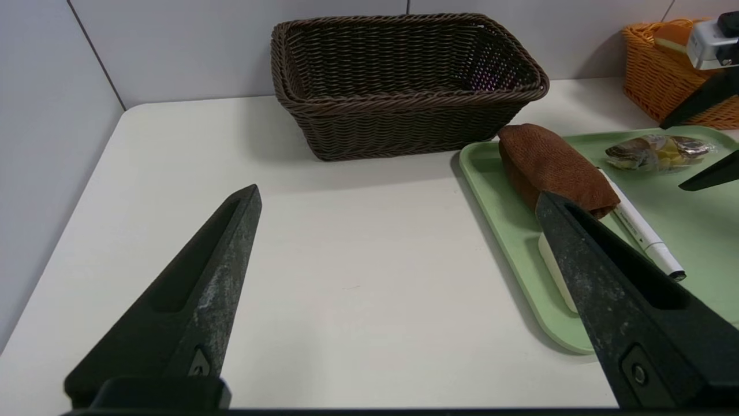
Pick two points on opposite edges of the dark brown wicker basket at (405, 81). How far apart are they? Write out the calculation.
Actual size ≈ 29.7 cm
Edge pixels: (274, 93), (546, 73)
Size in the image = √((546 − 274)² + (93 − 73)²) = 273 px
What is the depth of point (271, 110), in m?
0.524
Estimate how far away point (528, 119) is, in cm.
53.2
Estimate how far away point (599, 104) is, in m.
0.562
